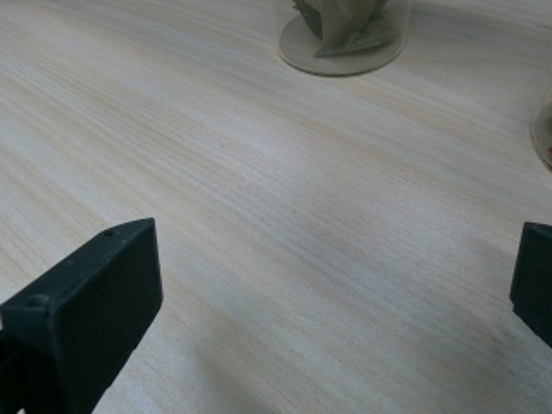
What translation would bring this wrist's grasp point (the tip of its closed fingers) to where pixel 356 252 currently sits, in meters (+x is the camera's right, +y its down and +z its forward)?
(0.009, 0.008, 0.007)

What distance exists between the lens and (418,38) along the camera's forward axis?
0.581 feet

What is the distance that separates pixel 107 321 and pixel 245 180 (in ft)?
0.279

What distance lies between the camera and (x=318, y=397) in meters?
0.097

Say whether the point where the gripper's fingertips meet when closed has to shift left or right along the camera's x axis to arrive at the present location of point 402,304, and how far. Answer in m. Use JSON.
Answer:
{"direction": "right", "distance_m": 0.021}

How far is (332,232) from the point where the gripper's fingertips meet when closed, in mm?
13

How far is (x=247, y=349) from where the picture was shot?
107 millimetres

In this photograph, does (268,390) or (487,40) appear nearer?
(268,390)

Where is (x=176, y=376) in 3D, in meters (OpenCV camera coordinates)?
(-0.027, 0.047, 0.105)

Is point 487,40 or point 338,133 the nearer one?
point 338,133

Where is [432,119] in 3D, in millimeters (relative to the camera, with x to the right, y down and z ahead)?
(63, -35, 146)

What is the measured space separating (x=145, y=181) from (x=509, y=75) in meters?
0.159

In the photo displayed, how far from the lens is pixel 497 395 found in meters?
0.091

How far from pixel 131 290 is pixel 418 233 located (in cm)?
8.8

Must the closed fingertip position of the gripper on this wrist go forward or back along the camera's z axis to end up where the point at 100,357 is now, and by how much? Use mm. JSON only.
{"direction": "back", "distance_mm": 49}

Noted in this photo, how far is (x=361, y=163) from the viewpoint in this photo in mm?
139

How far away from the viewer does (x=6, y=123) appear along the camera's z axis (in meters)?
0.180

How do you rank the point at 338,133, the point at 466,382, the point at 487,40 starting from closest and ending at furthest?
the point at 466,382
the point at 338,133
the point at 487,40

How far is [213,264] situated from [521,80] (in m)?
0.148

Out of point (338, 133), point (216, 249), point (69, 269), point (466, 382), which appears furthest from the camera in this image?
point (338, 133)

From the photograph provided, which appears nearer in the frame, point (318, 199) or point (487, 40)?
point (318, 199)

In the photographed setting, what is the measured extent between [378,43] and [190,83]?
88 millimetres

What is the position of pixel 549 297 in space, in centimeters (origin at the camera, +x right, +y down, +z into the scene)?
(5.7, 1.9, 7.3)

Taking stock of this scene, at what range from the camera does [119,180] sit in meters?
0.150

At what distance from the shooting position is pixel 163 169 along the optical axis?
0.493ft

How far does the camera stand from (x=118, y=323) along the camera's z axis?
67mm

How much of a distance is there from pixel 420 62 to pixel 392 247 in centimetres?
9.7
